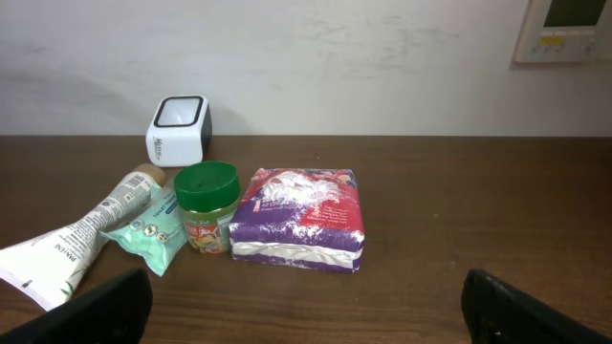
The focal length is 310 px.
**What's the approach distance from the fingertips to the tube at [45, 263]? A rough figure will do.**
14 centimeters

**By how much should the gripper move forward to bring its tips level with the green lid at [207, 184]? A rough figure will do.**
20 centimeters

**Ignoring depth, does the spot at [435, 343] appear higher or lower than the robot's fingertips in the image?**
Lower

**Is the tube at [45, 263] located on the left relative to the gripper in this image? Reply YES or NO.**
YES

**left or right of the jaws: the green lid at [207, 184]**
Left

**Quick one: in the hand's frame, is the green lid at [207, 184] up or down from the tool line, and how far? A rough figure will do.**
7 centimeters down

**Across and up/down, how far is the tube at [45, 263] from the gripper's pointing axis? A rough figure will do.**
23 centimeters left, 12 centimeters down

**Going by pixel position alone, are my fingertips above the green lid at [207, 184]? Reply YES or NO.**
NO

